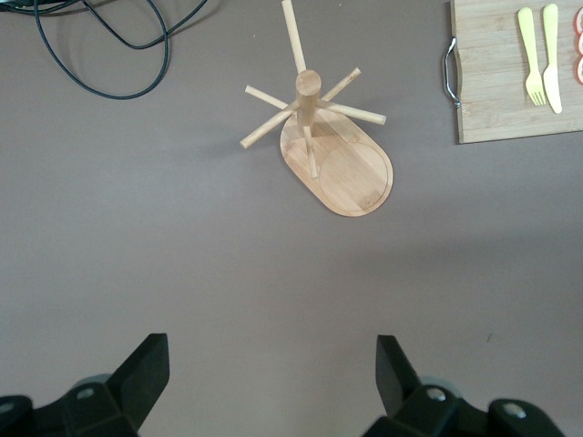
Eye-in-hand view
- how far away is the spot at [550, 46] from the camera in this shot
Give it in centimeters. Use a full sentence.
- The spot at [550, 46] is at a depth of 57.7 centimeters.
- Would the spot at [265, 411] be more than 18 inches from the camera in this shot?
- Yes
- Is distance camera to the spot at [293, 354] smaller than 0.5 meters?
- No
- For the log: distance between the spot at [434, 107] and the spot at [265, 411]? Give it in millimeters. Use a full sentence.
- A straight line from the spot at [434, 107] to the spot at [265, 411] would be 636 millimeters long.
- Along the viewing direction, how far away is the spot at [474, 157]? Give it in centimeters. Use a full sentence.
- Seen from the camera, the spot at [474, 157] lies at a depth of 61.7 centimeters.
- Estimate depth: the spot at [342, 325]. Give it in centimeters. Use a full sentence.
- Along the camera's viewing axis, the spot at [342, 325] is 65.0 centimeters out.
